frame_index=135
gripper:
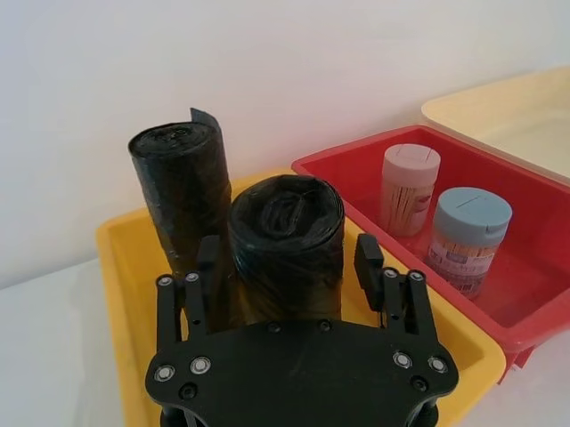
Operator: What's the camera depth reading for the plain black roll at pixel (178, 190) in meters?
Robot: 0.189
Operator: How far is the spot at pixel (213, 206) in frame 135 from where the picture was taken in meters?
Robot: 0.206
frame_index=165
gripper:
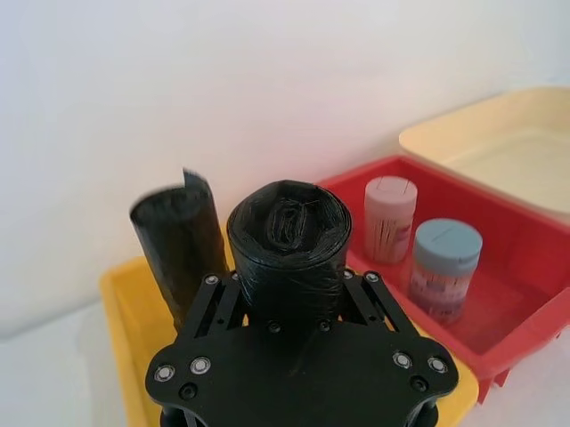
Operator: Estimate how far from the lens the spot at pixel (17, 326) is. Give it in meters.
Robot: 0.339
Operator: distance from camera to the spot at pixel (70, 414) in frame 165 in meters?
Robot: 0.255
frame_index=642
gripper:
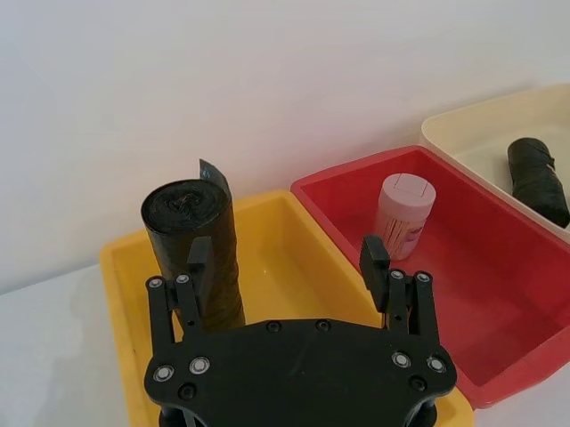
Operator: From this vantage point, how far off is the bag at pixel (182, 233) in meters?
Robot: 0.179
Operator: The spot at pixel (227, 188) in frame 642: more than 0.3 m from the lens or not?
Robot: No.
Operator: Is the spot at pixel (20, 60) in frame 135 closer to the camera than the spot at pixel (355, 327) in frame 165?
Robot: No.
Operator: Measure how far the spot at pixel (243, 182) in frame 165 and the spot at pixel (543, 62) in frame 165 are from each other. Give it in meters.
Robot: 0.610
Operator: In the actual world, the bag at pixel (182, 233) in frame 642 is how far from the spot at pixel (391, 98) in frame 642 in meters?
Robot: 0.355
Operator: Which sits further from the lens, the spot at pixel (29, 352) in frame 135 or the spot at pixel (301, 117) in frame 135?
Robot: spot at pixel (301, 117) in frame 135
